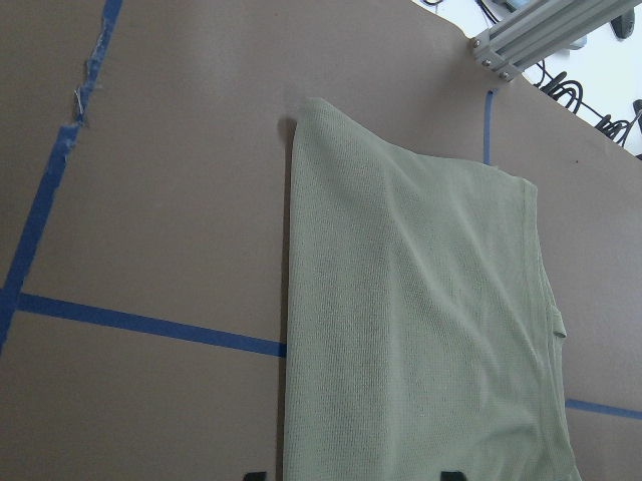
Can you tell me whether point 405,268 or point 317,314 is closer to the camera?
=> point 317,314
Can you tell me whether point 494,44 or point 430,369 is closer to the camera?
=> point 430,369
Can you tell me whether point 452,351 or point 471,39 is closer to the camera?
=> point 452,351
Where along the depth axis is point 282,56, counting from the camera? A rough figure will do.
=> approx. 41 centimetres
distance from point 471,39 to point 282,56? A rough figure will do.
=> approx. 28 centimetres
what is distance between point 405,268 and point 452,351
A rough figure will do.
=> approx. 9 centimetres
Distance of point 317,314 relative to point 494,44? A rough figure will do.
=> approx. 39 centimetres
